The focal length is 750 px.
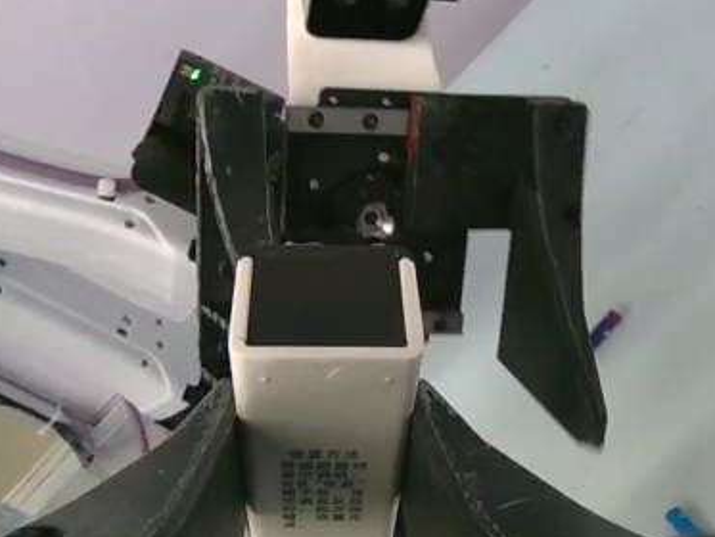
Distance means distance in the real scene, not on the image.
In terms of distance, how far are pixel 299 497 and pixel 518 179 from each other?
0.598 feet

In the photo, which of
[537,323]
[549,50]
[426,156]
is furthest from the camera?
[549,50]

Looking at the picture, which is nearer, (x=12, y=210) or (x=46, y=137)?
(x=12, y=210)

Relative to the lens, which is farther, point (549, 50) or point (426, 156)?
point (549, 50)

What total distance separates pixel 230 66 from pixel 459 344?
0.388m

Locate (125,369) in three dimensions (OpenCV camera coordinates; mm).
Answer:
(-158, 69, 504)

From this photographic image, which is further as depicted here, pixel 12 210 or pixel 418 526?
pixel 12 210

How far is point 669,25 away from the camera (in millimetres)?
660

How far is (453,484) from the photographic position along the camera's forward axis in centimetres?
9.0

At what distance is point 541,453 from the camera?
1.668ft

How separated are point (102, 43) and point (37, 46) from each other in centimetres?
6.1

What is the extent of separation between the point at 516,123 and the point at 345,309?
0.603 ft

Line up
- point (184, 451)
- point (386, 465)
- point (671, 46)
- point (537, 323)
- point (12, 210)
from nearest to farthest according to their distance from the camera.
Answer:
point (184, 451) → point (386, 465) → point (537, 323) → point (12, 210) → point (671, 46)

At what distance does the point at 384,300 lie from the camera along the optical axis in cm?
11.8

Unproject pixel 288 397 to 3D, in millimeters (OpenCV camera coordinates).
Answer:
(-11, 20, 115)

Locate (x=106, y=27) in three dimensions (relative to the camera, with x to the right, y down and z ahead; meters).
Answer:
(-0.245, -0.234, 0.731)

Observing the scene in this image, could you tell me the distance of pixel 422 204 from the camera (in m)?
0.284

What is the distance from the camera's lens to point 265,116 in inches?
9.99

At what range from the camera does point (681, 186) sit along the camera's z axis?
55.9 centimetres

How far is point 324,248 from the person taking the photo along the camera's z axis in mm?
128

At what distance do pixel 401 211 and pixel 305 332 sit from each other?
0.611 feet

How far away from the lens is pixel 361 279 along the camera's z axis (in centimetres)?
12.2

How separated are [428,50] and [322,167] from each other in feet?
0.200
